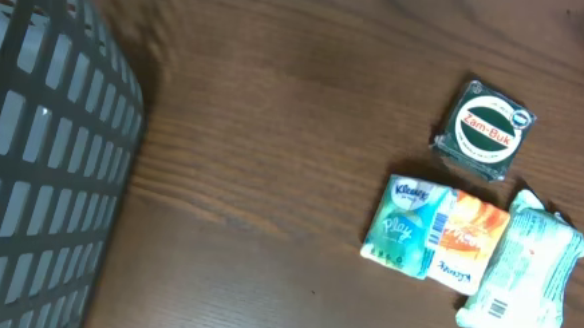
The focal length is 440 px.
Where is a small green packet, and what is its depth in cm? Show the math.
Location: (489, 122)
Edge pixels: (464, 167), (504, 97)
Size in the image = √((504 − 464)² + (167 − 97)²) = 81 px
Actual size ≈ 6.6 cm
Depth = focal length × actual size ÷ size in the image = 440 × 6.6 ÷ 81 = 35.9 cm
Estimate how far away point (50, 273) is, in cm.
27.1
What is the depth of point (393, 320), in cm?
37.8
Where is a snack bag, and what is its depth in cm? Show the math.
Location: (478, 221)
Edge pixels: (447, 283), (484, 202)
Size in the image = √((484 − 447)² + (283 − 202)²) = 89 px
Actual size ≈ 7.3 cm
Depth = focal length × actual size ÷ size in the image = 440 × 7.3 ÷ 89 = 36.1 cm
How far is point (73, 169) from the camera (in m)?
0.261
